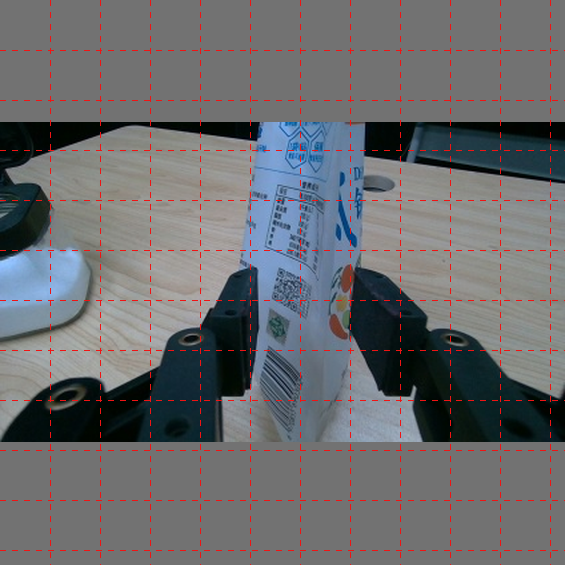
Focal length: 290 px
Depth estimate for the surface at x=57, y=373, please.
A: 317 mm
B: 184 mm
B
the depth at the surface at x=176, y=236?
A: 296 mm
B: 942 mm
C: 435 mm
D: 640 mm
A
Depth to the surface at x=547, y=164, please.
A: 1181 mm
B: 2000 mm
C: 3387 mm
A
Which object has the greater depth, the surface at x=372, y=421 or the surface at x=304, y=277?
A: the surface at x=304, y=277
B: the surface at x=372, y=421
B
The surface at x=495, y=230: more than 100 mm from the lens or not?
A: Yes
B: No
A
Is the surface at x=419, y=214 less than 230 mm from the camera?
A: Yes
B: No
B
